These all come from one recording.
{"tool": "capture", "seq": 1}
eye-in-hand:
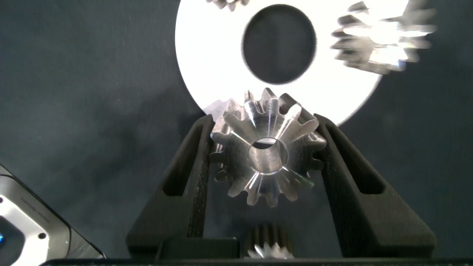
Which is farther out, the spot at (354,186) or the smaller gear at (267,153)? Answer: the smaller gear at (267,153)
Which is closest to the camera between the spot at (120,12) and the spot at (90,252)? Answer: the spot at (120,12)
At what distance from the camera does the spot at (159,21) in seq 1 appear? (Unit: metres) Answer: 0.158 meters
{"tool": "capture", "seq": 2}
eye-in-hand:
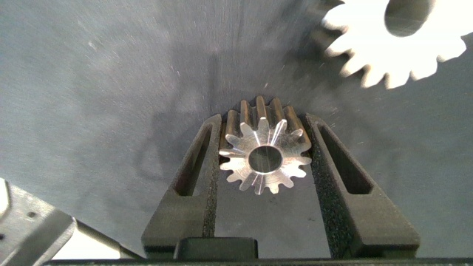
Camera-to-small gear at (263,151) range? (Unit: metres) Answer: 0.112 meters
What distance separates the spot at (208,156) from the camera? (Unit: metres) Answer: 0.092 meters
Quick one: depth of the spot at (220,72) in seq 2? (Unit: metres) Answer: 0.113 meters
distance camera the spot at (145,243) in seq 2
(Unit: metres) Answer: 0.063 meters
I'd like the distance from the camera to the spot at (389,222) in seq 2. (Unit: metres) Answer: 0.066 meters
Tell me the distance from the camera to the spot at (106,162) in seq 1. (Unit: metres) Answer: 0.198 meters
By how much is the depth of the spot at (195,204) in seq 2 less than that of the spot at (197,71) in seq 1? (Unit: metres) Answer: 0.093 meters
